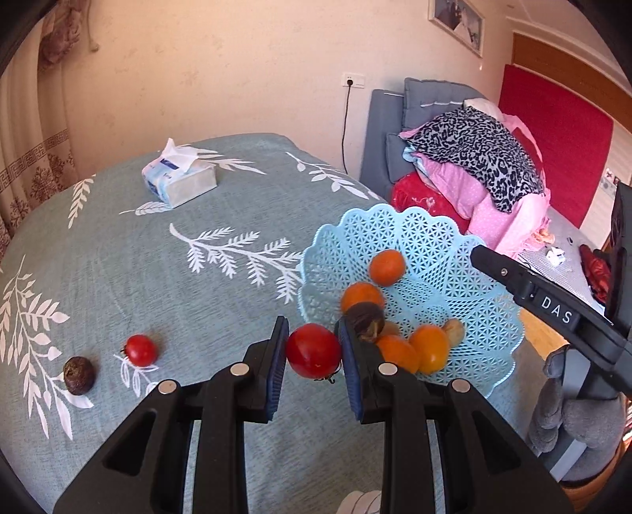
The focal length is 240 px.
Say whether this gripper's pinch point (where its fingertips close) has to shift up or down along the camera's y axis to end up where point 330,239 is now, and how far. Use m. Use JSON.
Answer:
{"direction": "up", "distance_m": 0.056}

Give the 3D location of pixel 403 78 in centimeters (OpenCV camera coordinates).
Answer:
(64.3, -129.8, 127.6)

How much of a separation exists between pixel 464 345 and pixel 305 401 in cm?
15.7

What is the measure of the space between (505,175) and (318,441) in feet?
4.154

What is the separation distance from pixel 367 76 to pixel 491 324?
1.567 m

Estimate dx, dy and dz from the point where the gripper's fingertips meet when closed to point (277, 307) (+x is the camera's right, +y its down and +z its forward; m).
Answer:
(-0.034, 0.009, 0.097)

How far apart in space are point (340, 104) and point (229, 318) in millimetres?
1439

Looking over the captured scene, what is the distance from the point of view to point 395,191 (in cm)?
142.3

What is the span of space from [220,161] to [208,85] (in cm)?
74.5

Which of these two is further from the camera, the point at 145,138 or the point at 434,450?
the point at 145,138

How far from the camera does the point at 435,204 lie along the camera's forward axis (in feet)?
4.034

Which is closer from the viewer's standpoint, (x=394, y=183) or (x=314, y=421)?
(x=314, y=421)

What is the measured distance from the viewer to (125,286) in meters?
0.218

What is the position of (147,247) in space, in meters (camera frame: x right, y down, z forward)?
(-0.217, -0.018, 0.264)

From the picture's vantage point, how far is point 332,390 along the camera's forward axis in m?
0.172

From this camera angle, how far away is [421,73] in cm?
129.5

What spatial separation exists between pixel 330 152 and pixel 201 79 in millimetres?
901

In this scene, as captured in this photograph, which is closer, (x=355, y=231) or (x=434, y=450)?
(x=434, y=450)

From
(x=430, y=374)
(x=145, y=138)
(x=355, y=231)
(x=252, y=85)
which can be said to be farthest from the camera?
(x=252, y=85)

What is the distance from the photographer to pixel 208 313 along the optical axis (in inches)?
8.37

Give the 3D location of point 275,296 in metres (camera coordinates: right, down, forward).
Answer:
(-0.037, 0.035, 0.236)

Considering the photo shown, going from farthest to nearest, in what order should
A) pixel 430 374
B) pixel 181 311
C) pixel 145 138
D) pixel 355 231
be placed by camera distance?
pixel 145 138 > pixel 355 231 > pixel 181 311 > pixel 430 374

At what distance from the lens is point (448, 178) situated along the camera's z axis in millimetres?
1135

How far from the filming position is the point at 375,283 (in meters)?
0.252

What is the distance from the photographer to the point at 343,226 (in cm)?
24.6

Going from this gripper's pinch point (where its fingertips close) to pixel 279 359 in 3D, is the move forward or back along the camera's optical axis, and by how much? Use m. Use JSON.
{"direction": "back", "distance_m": 0.044}

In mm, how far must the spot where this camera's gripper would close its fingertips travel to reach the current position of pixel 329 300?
84
